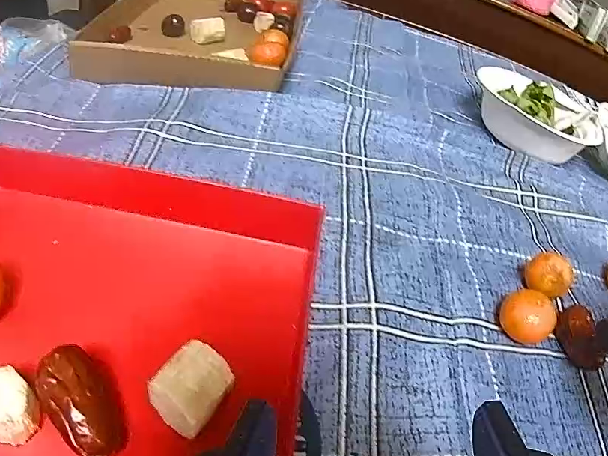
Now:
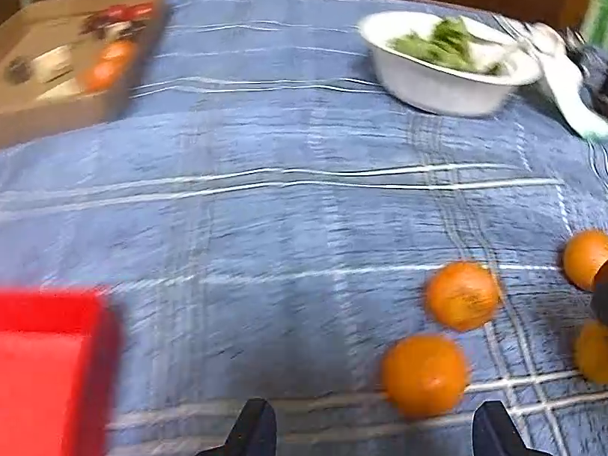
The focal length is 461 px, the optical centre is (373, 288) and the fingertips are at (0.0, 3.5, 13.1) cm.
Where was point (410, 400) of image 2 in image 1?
[520, 329]
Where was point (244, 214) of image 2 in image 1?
[397, 190]
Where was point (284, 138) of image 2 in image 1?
[418, 145]
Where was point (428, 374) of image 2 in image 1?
[533, 315]
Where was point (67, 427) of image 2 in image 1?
[300, 297]
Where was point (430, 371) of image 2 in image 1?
[534, 313]
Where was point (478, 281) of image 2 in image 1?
[561, 266]
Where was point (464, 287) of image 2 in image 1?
[553, 267]
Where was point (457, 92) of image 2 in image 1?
[544, 141]
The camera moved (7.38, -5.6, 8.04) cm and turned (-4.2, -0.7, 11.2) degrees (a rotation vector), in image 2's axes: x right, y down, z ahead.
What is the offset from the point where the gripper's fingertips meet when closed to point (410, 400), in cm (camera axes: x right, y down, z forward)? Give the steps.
Same point in image 1: (520, 329)
Lens distortion: small
Corrected for the turn = (520, 329) rotated by (4.2, 0.7, -11.2) degrees = (528, 265)
Parallax in y = 265 - 400 = -135 px
Pixels from centre = 265 - 288 = -23 px
Depth = (focal length × move down - pixels from centre × move ahead) / parallax = (461 × (-5.6) - (-23) × 8.04) / (-135) = (-2581.6 - (-184.92)) / (-135) = -2396.68 / (-135) = 17.8 cm
Right of the camera ≈ 1.5 cm
Down from the camera ≈ 4.5 cm
From the fingertips = (right, down, depth) - fingertips = (1.5, 4.5, 17.8) - (0.0, 3.5, 13.1) = (1.5, 1.0, 4.7) cm
Would closing now pinch that exact spot? no
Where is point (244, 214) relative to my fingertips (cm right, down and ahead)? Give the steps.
Same point in image 1: (397, 190)
Lens distortion: small
Corrected for the turn = (397, 190) rotated by (4.2, 0.7, -11.2) degrees = (380, 151)
Parallax in x = 380 - 244 = 136 px
Pixels from centre = 380 - 373 = 7 px
Depth = (focal length × move right - pixels from centre × move ahead) / parallax = (461 × 7.38 - 7 × 8.04) / 136 = (3402.18 - 56.28) / 136 = 3345.9 / 136 = 24.6 cm
Right of the camera ≈ -7.1 cm
Down from the camera ≈ -4.1 cm
From the fingertips = (right, down, depth) - fingertips = (-7.1, -4.1, 24.6) - (0.0, 3.5, 13.1) = (-7.1, -7.6, 11.5) cm
Would closing now pinch that exact spot? no
